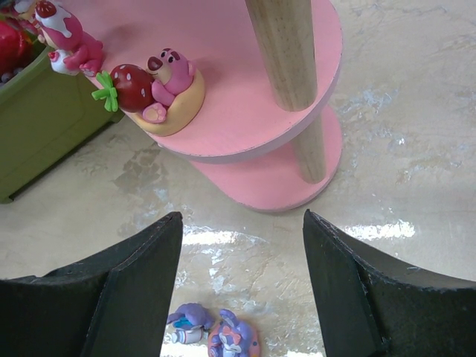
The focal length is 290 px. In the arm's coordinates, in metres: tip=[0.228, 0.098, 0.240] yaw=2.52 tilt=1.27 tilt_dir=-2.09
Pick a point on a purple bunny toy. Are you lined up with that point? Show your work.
Purple bunny toy: at (233, 338)
Where the gripper would land, going straight down: (299, 266)
Offset right in the image ≈ -0.065 m
Offset up in the image ≈ -0.076 m
Image right, in the arm's axes = (cos(yaw), sin(yaw)) = (cos(2.52), sin(2.52)) = (-0.813, 0.582)
Image up, in the arm's axes = (-sin(yaw), cos(yaw)) = (-0.582, -0.813)
Move = offset right × image right + offset up × image up = -0.065 × (-0.813, 0.582) + (-0.076) × (-0.582, -0.813) = (0.097, 0.024) m
New position = tip + move = (0.228, 0.098) + (0.097, 0.024) = (0.325, 0.122) m
Length of the move = √(0.097² + 0.024²) = 0.100 m
Lined up (within 0.02 m)? 0.100 ≥ 0.02, so no
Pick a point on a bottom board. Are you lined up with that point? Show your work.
Bottom board: at (266, 184)
Where the gripper would land, going straight down: (299, 266)
Offset right in the image ≈ -0.030 m
Offset up in the image ≈ 0.097 m
Image right, in the arm's axes = (cos(yaw), sin(yaw)) = (cos(2.52), sin(2.52)) = (-0.813, 0.582)
Image up, in the arm's axes = (-sin(yaw), cos(yaw)) = (-0.582, -0.813)
Move = offset right × image right + offset up × image up = -0.030 × (-0.813, 0.582) + 0.097 × (-0.582, -0.813) = (-0.032, -0.096) m
New position = tip + move = (0.228, 0.098) + (-0.032, -0.096) = (0.196, 0.002) m
Length of the move = √((-0.032)² + (-0.096)²) = 0.101 m
Lined up (within 0.02 m)? 0.101 ≥ 0.02, so no
